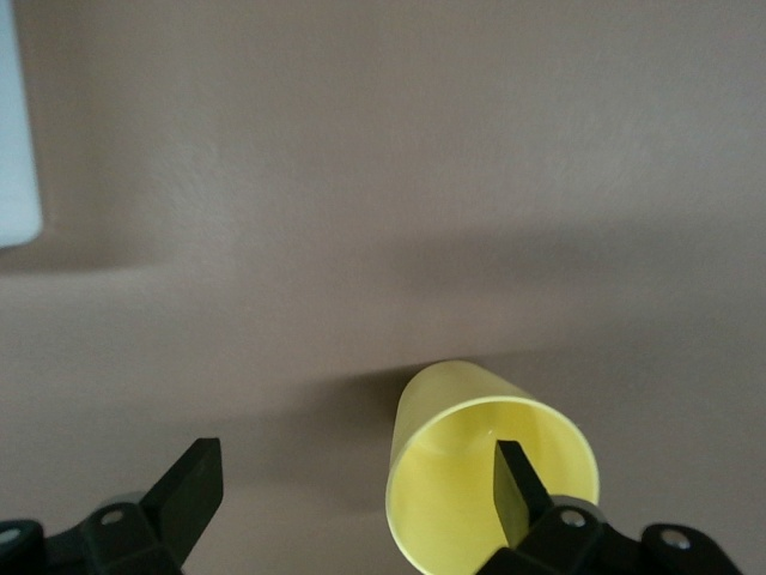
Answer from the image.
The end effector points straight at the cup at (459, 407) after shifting 3 cm to the right and 2 cm up.
